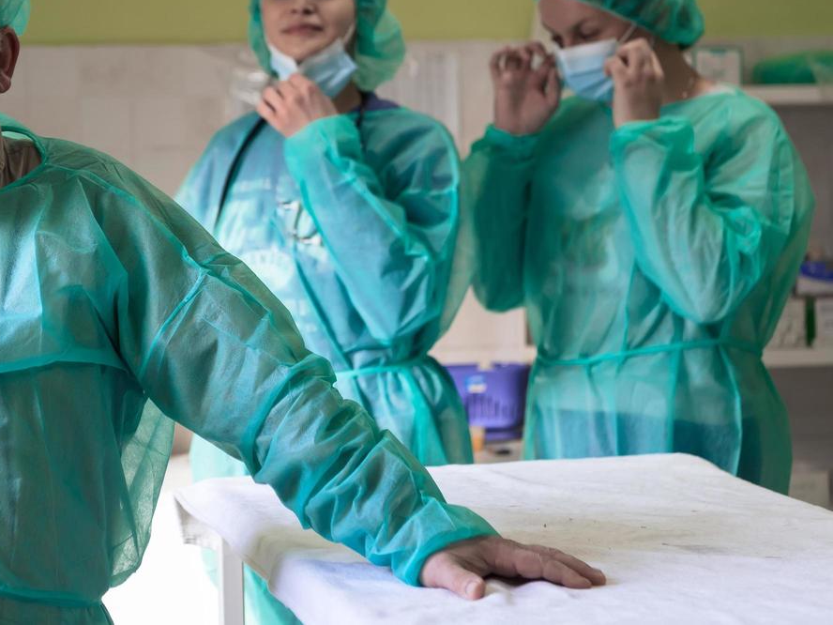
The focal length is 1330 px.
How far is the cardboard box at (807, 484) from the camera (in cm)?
381.6
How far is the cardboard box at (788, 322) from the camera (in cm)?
372.9
